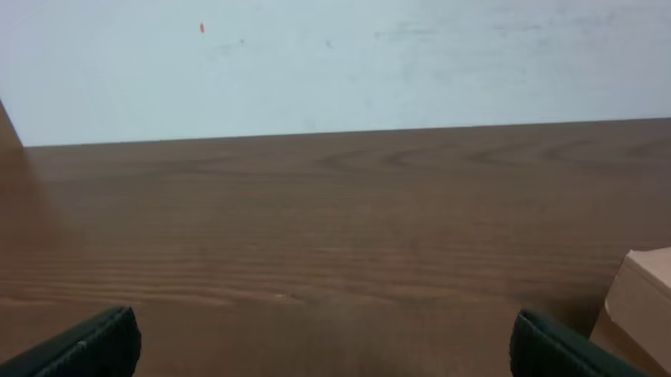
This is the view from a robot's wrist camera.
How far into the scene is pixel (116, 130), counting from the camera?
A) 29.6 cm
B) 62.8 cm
B
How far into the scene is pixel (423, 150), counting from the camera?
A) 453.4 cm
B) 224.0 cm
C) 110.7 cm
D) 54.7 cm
D
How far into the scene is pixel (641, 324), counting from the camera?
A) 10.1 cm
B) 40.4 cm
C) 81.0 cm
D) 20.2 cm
D
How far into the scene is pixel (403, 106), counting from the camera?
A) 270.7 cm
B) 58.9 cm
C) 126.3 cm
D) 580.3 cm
B
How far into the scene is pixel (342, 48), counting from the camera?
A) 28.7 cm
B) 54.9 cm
B
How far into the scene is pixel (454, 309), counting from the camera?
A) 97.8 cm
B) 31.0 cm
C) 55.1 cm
B
